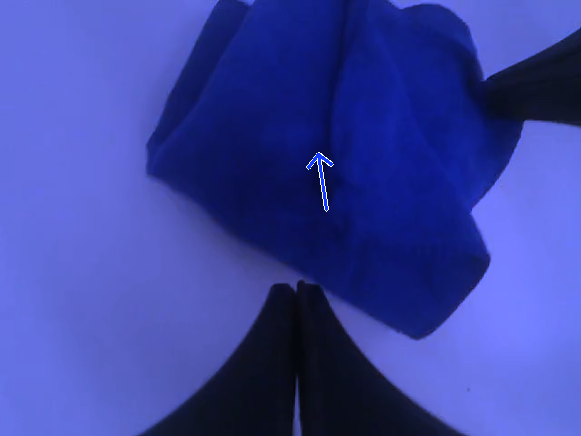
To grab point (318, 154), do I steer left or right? Right
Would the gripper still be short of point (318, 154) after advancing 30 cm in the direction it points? No
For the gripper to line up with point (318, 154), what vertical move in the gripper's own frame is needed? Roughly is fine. 1 cm up
